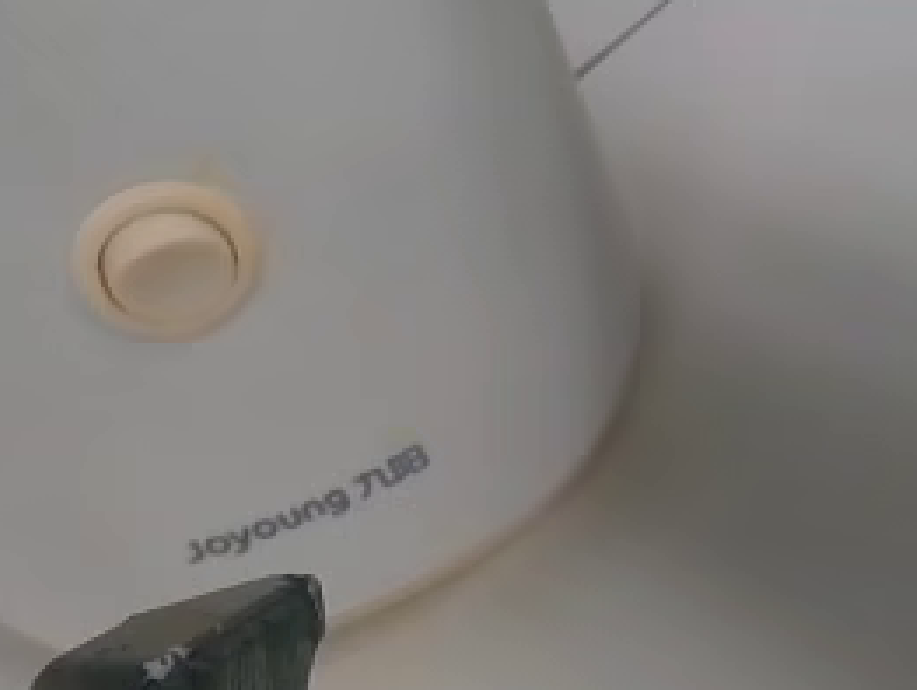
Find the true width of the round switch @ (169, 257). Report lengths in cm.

2.2 centimeters

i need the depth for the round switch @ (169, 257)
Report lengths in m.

0.176 meters

